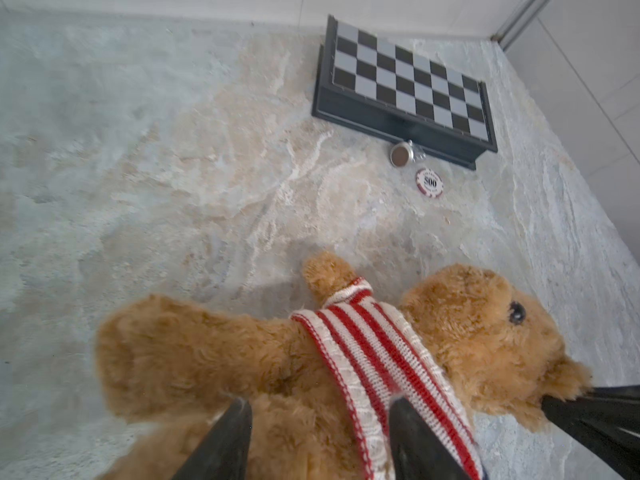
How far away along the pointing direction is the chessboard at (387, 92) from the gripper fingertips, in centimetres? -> around 31.9 centimetres
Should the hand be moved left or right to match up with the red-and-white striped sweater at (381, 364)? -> right
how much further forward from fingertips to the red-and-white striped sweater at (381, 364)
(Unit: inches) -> around 2.2 inches
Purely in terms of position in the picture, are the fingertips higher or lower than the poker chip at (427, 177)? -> lower
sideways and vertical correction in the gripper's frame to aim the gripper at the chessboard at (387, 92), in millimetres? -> right: 88 millimetres, up: 108 millimetres
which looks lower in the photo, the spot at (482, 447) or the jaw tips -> the spot at (482, 447)
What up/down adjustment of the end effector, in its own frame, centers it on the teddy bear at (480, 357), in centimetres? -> down: 5.2 centimetres
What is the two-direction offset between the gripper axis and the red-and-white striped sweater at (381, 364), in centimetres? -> right: 3.9 centimetres, down: 3.9 centimetres
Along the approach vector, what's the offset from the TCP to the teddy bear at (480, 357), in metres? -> around 0.071 metres
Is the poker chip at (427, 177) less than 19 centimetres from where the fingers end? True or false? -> false
